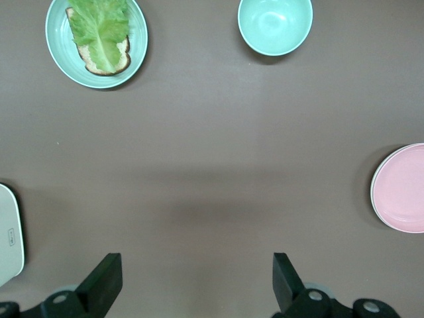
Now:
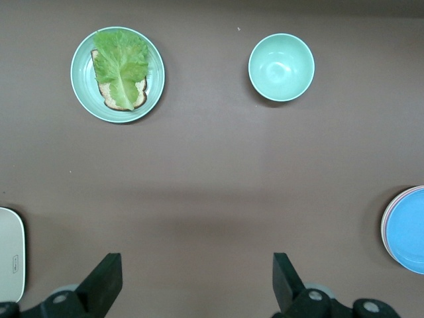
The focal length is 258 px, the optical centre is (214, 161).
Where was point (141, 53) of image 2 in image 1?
[120, 8]
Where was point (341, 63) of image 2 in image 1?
[344, 9]
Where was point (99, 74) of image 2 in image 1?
[76, 35]
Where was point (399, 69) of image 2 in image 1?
[413, 12]
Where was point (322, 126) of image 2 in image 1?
[322, 83]
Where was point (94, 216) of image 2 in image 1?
[86, 188]
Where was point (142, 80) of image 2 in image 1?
[124, 40]
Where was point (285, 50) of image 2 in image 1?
out of view
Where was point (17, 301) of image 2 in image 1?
[19, 273]
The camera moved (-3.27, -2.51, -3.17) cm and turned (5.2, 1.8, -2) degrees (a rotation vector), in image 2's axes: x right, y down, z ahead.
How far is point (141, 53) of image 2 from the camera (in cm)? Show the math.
In image 1: (120, 8)
Lens distortion: small
Without the rotation = (120, 8) rotated by (-5.2, -1.8, 2) degrees = (120, 33)
Parallax in x = 120 - 141 = -21 px
Pixels from centre = 120 - 214 = -94 px
Depth = (focal length * move right - pixels from centre * move ahead) / parallax = (258 * (-3.27) - (-94) * (-3.17)) / (-21) = (-843.66 - 297.98) / (-21) = -1141.64 / (-21) = 54.4 cm
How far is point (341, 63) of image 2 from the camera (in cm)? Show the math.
In image 1: (344, 9)
Lens distortion: small
Without the rotation = (344, 9) rotated by (-5.2, -1.8, 2) degrees = (333, 45)
Parallax in y = 45 - 63 = -18 px
Pixels from centre = 45 - 161 = -116 px
Depth = (focal length * move down - pixels from centre * move ahead) / parallax = (258 * (-2.51) - (-116) * (-3.17)) / (-18) = (-647.58 - 367.72) / (-18) = -1015.3 / (-18) = 56.4 cm
